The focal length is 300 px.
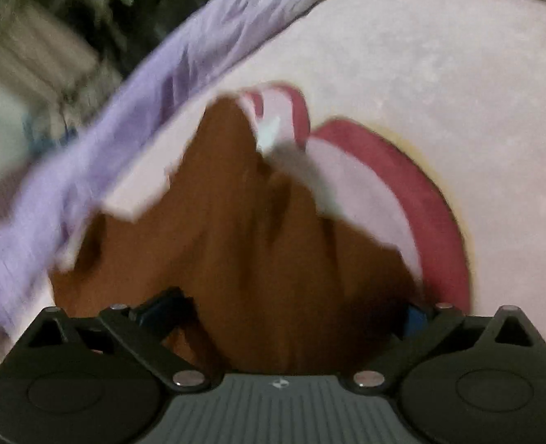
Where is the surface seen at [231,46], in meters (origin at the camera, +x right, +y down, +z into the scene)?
(-0.074, -0.306, 0.465)

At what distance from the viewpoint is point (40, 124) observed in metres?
1.930

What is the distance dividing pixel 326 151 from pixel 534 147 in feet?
0.459

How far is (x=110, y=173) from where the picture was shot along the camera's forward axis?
0.577 metres

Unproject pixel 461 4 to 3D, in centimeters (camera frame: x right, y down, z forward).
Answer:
(18.4, -21.4, 19.6)

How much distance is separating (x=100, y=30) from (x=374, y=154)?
3.153 metres

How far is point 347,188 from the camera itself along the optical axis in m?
0.181

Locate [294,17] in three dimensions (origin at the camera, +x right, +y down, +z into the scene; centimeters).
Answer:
(3.5, -34.4, 42.5)

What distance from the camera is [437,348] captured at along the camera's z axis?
6.5 cm

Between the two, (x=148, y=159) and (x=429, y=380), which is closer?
(x=429, y=380)

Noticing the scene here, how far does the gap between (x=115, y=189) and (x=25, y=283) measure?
0.497 metres

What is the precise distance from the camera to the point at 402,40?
22.9 cm

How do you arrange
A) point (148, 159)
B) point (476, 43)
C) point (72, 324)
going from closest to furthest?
point (72, 324), point (476, 43), point (148, 159)

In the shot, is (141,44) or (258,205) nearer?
(258,205)

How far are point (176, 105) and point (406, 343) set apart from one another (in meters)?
0.563

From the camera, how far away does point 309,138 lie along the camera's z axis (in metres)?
0.230

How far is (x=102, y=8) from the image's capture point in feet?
6.488

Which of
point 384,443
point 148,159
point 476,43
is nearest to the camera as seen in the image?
point 384,443

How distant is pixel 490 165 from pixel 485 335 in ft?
0.344

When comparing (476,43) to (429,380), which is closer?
(429,380)

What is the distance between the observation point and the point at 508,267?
0.330 feet

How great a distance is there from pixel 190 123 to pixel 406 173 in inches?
14.60

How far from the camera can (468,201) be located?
12.7 cm
